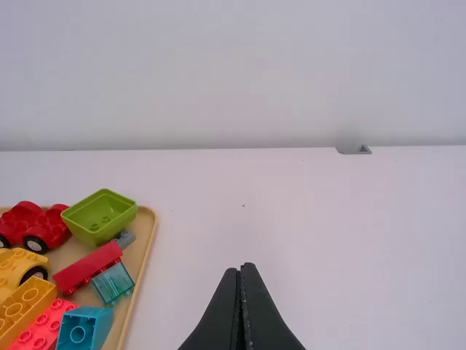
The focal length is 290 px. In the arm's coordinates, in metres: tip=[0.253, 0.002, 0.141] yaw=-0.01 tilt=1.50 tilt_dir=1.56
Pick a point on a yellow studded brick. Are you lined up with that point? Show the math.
Yellow studded brick: at (28, 310)
Spot straight below the gripper: below the picture
Error right in the picture ≈ -0.186 m
Error up in the picture ≈ 0.090 m
Picture right, in the arm's axes = (cos(yaw), sin(yaw)) = (cos(-0.01), sin(-0.01)) = (1.000, -0.010)
Picture up, in the arm's axes = (-sin(yaw), cos(yaw)) = (0.010, 1.000)
Move = error right * picture right + error up * picture up = -0.186 * (1.000, -0.010) + 0.090 * (0.010, 1.000) = (-0.185, 0.092) m
Target = tip + move = (0.253, 0.002) + (-0.185, 0.092) = (0.068, 0.094) m
Distance to move = sqrt((-0.185)^2 + 0.092^2) = 0.207 m
Lined up (within 0.02 m)? 0.207 >= 0.02, so no
